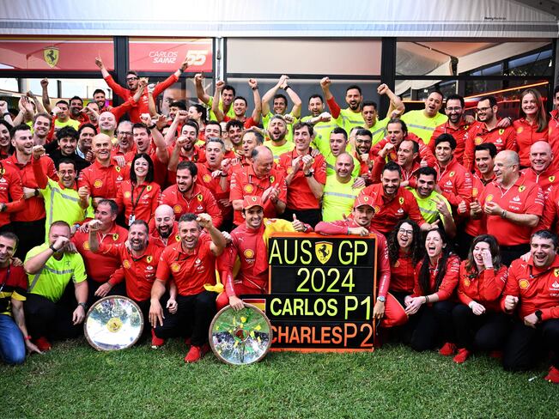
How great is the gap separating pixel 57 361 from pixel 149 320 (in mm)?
963

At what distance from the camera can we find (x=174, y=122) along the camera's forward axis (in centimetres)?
745

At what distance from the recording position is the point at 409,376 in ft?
17.5

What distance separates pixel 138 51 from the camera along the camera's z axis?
1158 centimetres

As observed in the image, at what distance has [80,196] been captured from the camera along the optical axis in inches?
259

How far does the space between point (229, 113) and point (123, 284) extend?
14.2 feet

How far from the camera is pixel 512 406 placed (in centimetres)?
484

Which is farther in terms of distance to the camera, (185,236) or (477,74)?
(477,74)

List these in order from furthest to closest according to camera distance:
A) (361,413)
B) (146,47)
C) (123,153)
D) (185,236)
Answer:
1. (146,47)
2. (123,153)
3. (185,236)
4. (361,413)

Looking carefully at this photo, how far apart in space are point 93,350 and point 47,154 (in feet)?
9.90

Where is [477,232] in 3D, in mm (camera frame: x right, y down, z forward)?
(2249, 258, 6572)

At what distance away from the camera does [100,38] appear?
11.6 metres

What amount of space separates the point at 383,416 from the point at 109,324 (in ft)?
9.51

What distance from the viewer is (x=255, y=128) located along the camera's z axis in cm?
785

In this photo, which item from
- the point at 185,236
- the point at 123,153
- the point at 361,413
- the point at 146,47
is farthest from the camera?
the point at 146,47

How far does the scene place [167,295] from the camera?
20.1ft

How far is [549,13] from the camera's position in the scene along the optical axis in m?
11.3

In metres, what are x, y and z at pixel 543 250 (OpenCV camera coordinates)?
(2.45, 0.38, 5.38)

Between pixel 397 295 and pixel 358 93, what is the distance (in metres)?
3.87

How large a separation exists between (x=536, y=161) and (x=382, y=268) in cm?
201

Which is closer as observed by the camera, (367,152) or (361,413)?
(361,413)

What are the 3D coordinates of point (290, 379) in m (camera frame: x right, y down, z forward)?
(0.10, 1.55, 5.21)

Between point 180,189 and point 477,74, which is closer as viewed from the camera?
point 180,189
